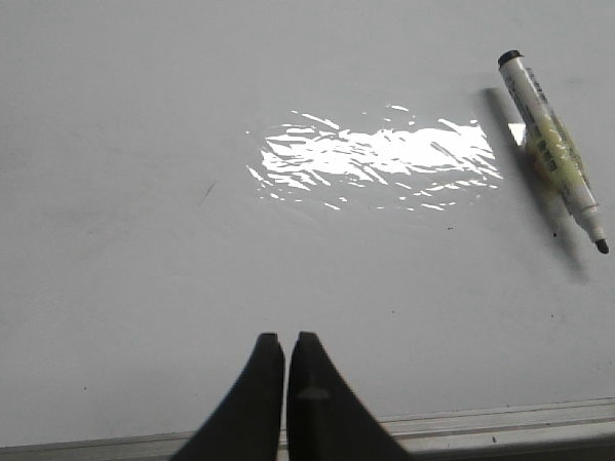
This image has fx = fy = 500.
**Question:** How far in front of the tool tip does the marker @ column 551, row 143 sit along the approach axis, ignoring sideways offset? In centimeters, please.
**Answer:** Roughly 18.9 centimeters.

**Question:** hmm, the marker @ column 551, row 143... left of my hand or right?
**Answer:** Right.

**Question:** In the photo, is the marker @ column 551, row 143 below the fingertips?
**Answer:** No.

